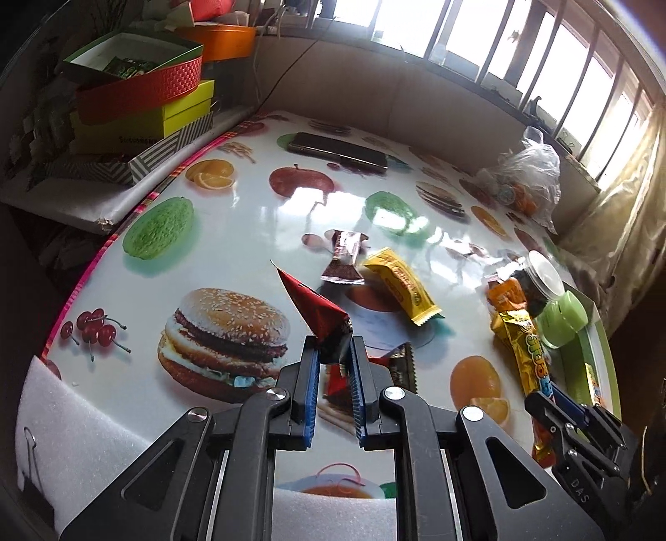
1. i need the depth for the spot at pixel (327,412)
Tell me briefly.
It's roughly 0.154 metres from the lens.
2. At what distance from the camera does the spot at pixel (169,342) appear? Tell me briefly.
0.153 metres or so.
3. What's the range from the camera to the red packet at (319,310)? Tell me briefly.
It's roughly 0.111 metres from the lens.
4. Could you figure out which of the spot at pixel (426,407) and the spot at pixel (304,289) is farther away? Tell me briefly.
The spot at pixel (304,289) is the farther one.
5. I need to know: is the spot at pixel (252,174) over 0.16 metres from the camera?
Yes
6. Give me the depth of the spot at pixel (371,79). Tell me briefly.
The depth is 0.441 metres.
